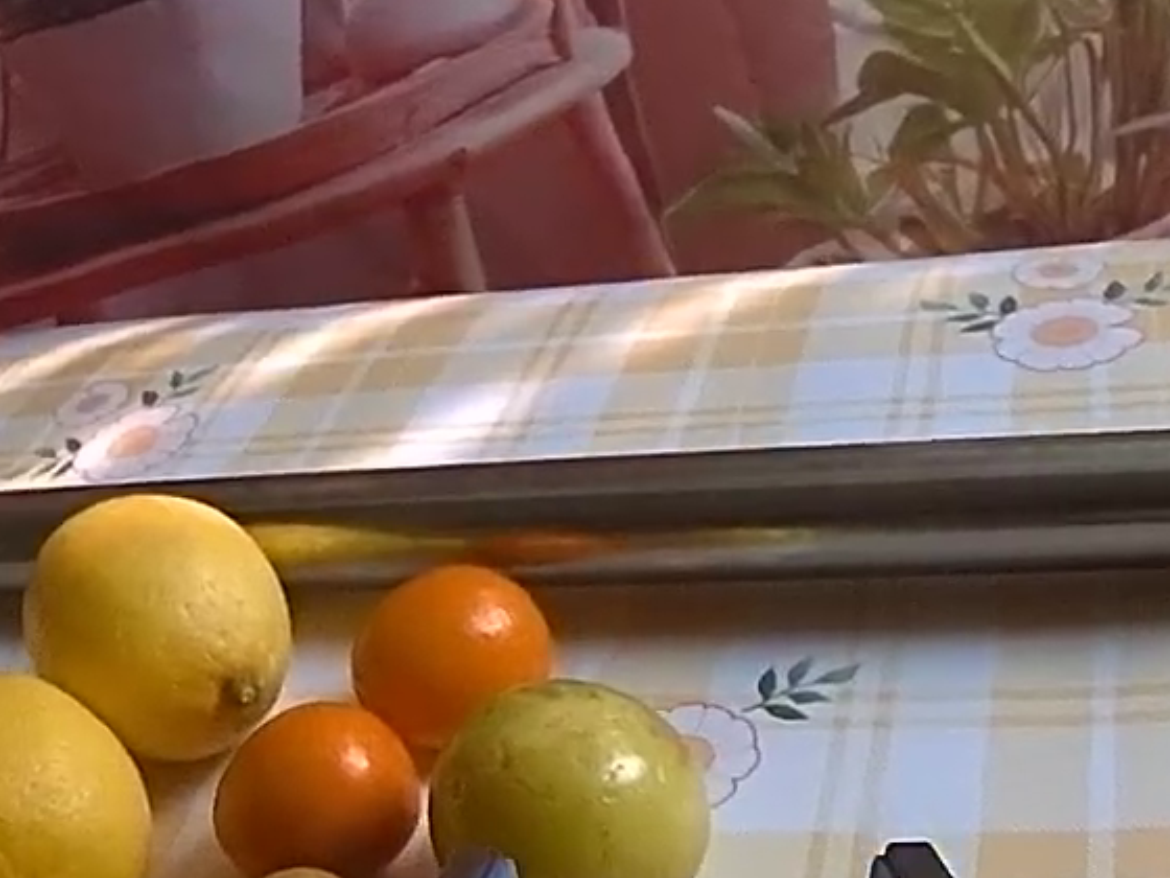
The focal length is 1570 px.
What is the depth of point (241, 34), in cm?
67.2
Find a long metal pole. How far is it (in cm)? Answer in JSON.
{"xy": [1072, 500], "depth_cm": 30.6}
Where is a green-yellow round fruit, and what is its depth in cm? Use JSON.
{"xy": [573, 784], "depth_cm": 25.0}
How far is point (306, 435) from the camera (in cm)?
43.1
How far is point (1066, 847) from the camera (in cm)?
26.4
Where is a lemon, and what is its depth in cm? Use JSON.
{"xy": [15, 812], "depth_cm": 25.9}
